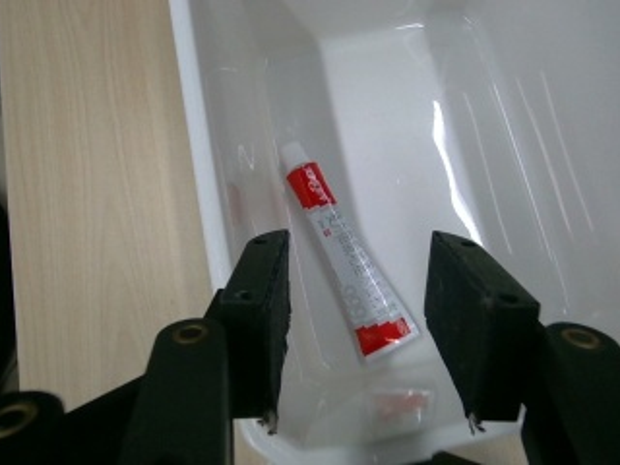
- How far from the camera would you say point (57, 101) is?
- around 29.9 centimetres
- From this vantage point, how far off is point (332, 256)?
- around 24.6 centimetres
- In this image, is point (35, 295) over 20 centimetres away from the camera? Return a boolean.
- true
- What depth does the camera see point (39, 206) at?
- around 28.4 centimetres
- What's the camera depth reading for point (111, 146)?
- around 28.9 centimetres
- What's the distance to point (64, 301) from the camera position?
- around 26.9 centimetres
- How far does the camera sit from point (349, 200)?
- around 26.5 centimetres
- Could you work out the distance between point (35, 295) and point (57, 101)?
- around 13.6 centimetres
